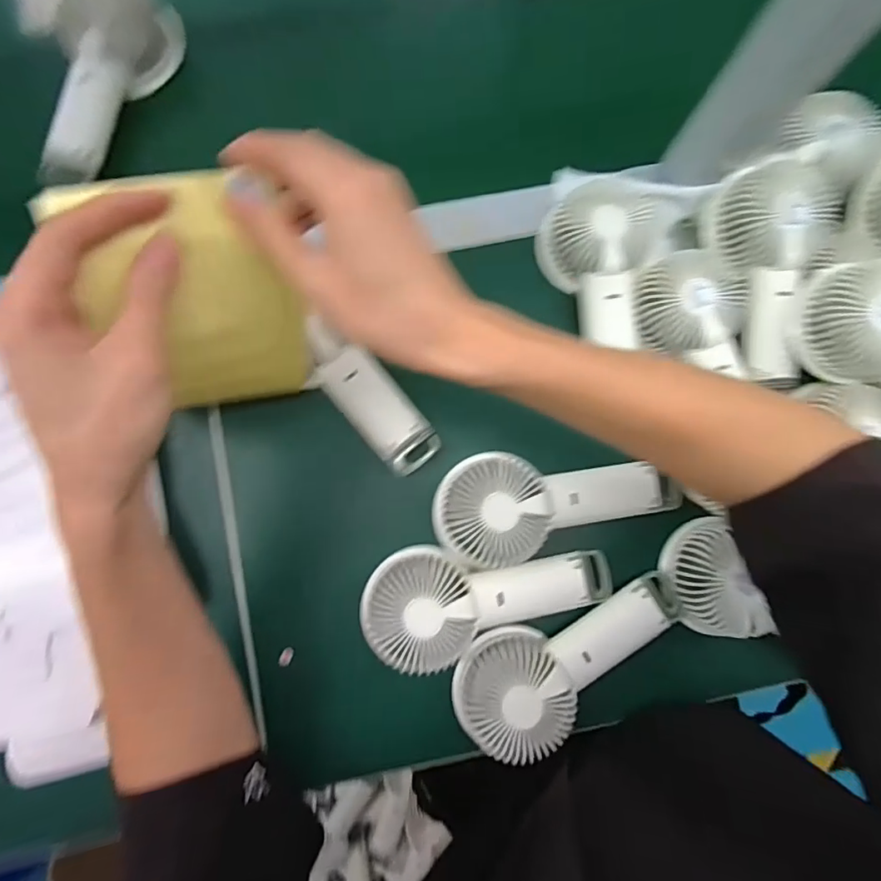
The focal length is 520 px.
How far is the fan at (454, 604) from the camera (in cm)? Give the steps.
Opposite edges: (370, 650), (598, 551)
Real size: about 18.5 cm
Apparent size = sqrt((598 - 370)^2 + (650 - 551)^2) = 249 px
Distance = focal length * real size / apparent size = 520 * 18.5 / 249 = 38.6 cm
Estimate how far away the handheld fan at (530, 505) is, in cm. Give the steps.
Opposite edges: (437, 541), (652, 466)
Real size: about 17.4 cm
Apparent size = sqrt((652 - 437)^2 + (541 - 466)^2) = 228 px
Distance = focal length * real size / apparent size = 520 * 17.4 / 228 = 39.7 cm
